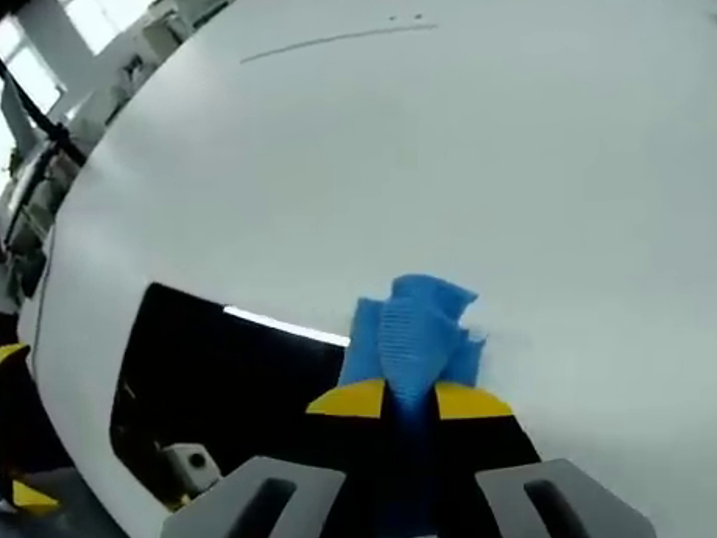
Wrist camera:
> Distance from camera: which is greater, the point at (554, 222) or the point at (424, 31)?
point at (424, 31)
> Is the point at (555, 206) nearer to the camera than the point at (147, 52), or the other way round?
point at (555, 206)
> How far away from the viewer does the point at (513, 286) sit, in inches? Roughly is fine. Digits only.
6
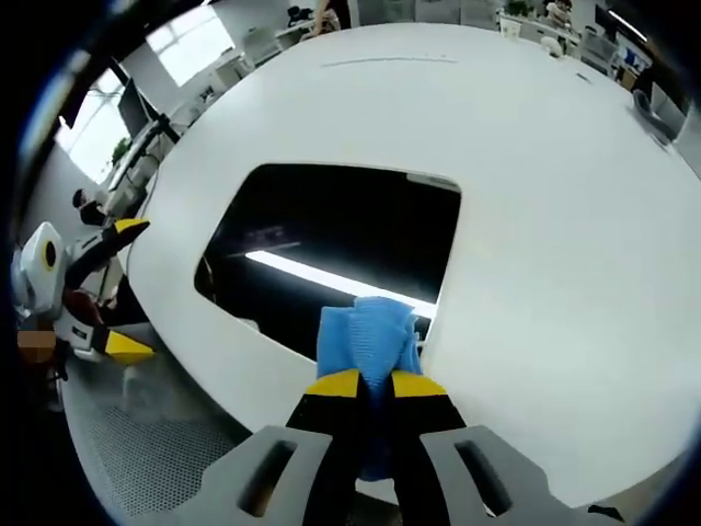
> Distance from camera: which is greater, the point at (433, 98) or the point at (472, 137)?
point at (433, 98)
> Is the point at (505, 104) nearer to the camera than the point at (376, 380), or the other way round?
point at (376, 380)
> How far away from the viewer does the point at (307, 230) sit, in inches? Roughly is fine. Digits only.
7
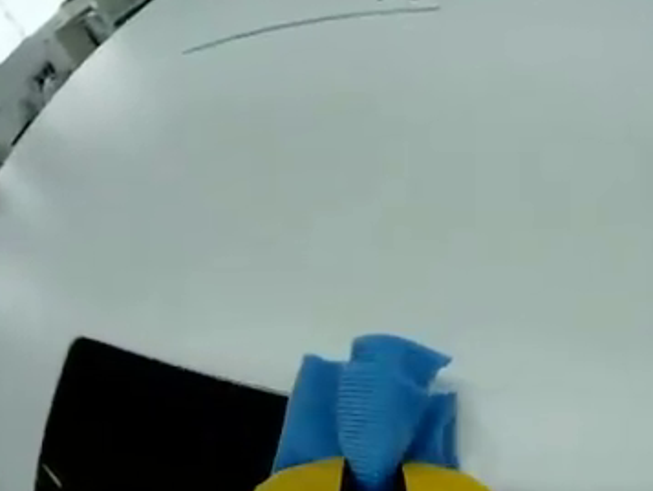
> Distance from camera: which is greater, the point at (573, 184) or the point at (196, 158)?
point at (196, 158)
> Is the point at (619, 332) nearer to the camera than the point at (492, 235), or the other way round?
point at (619, 332)
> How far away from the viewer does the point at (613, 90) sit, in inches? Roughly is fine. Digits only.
8
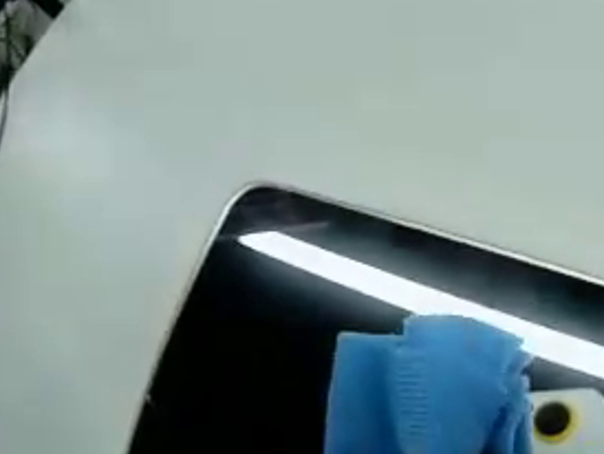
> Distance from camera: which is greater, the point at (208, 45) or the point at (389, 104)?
point at (208, 45)
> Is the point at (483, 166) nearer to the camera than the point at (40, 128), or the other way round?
point at (483, 166)
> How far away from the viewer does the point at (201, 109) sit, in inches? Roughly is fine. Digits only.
10
